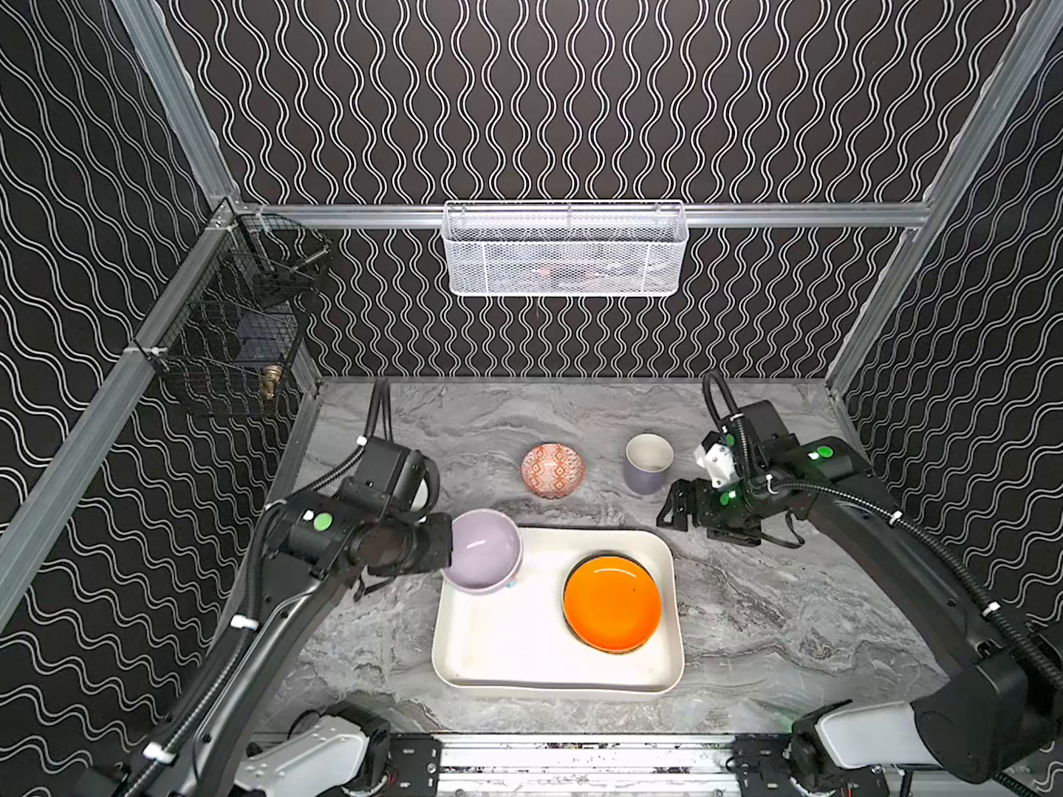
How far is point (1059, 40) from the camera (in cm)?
73.5
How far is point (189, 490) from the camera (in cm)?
85.4
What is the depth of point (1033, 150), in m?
0.763
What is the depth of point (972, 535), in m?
0.861
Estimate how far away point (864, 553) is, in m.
0.508
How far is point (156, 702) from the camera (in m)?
0.776
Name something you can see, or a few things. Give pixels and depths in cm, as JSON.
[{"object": "purple ceramic mug", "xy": [648, 457], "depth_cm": 105.0}, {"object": "red rimmed bowl", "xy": [556, 472], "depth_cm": 105.6}, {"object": "white wire mesh basket", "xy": [564, 249], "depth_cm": 61.7}, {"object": "black wire basket", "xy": [236, 334], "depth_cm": 92.5}, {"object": "aluminium frame corner post", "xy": [138, 14], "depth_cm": 71.5}]
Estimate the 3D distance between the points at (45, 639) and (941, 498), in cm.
125.8
